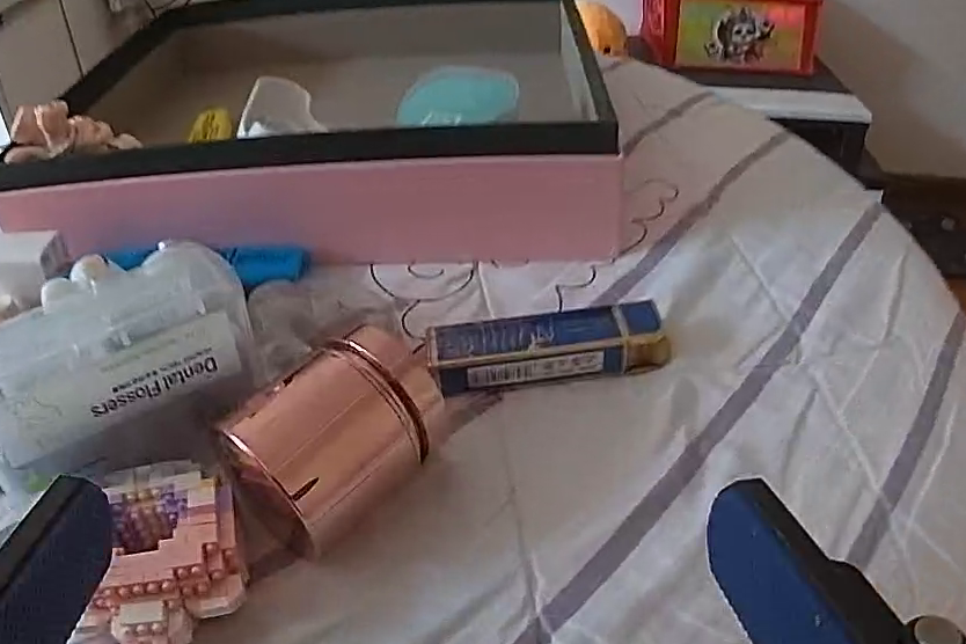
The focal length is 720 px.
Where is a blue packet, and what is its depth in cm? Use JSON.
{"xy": [543, 345], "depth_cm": 22.3}
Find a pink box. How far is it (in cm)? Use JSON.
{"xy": [327, 190], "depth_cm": 27.2}
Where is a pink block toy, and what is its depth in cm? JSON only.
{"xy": [172, 556], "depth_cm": 16.3}
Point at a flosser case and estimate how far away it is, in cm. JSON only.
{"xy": [96, 381], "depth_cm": 18.6}
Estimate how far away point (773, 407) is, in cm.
20.3
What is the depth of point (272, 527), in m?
0.186
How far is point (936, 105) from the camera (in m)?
1.343
